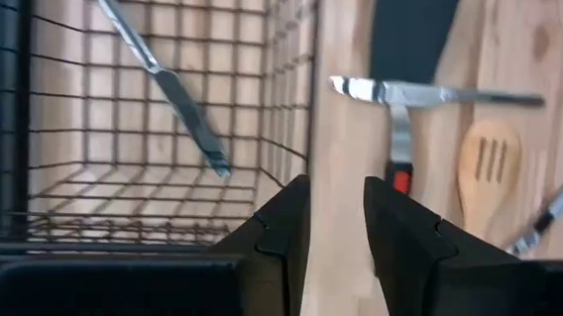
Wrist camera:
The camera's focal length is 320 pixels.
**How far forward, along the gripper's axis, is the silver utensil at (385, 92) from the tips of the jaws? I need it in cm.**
I'd say 19.8 centimeters.

